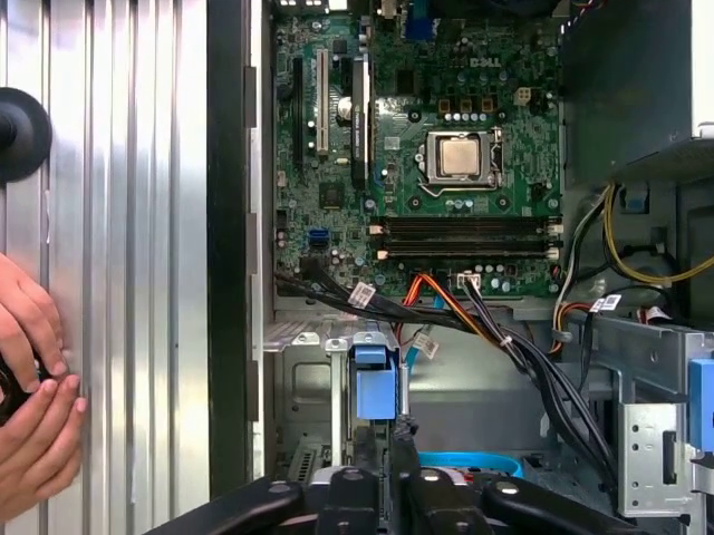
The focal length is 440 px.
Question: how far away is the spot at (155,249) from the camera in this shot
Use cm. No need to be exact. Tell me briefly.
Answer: Somewhere near 40 cm.

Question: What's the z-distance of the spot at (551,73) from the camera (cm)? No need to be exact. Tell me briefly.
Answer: Maybe 38 cm.

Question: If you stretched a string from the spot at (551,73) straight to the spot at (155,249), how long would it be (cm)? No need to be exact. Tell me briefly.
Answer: Roughly 38 cm.

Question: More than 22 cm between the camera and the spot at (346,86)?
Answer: Yes

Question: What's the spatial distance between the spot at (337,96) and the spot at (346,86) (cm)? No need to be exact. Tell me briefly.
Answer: Close to 1 cm.

